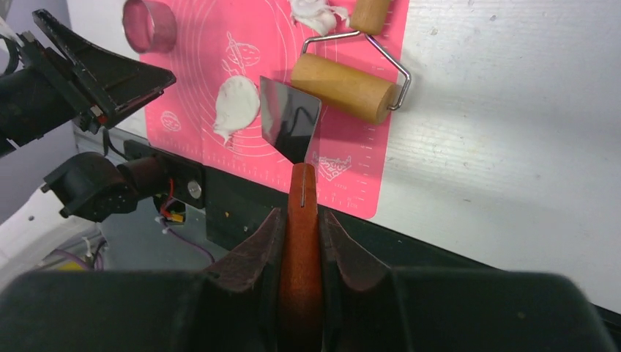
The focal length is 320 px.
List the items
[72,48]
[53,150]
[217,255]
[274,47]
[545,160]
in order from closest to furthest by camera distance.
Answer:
[545,160], [72,48], [274,47], [217,255], [53,150]

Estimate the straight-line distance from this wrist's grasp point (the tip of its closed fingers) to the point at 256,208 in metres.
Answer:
0.298

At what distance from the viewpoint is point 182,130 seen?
47.6 centimetres

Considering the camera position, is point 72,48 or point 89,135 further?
point 89,135

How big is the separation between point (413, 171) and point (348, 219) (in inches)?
3.74

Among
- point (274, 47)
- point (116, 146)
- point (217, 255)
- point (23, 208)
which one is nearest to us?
point (274, 47)

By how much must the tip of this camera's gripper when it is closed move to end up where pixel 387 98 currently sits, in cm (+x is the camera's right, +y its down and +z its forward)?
(7.0, -8.4, 12.2)

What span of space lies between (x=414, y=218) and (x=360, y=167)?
7.5cm

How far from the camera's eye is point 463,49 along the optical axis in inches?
10.13

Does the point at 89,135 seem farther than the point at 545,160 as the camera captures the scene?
Yes

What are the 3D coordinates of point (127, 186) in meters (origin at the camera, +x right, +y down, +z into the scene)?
(-0.247, 0.015, 0.433)

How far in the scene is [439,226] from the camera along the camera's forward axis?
1.018ft

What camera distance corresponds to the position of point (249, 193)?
43.7cm

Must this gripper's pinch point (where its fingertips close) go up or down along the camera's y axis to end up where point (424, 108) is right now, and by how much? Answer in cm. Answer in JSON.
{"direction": "up", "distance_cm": 7.9}

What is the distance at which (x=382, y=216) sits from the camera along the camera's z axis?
341 millimetres

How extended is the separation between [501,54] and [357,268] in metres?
0.247

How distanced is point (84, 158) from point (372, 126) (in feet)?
1.224

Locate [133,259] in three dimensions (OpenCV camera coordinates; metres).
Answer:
(-0.381, 0.184, 0.689)

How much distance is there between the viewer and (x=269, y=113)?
0.345 metres

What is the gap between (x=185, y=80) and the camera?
1.447 ft

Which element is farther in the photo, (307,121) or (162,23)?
(162,23)

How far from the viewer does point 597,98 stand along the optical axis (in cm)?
22.3

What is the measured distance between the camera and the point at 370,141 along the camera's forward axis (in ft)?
1.061

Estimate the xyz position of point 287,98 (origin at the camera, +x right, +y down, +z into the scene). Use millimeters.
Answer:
(-20, -75, 310)

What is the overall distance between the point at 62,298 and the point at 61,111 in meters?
0.351

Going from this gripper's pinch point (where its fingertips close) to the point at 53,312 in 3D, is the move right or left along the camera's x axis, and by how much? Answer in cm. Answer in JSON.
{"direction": "left", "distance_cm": 2.1}

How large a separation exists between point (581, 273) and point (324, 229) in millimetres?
271
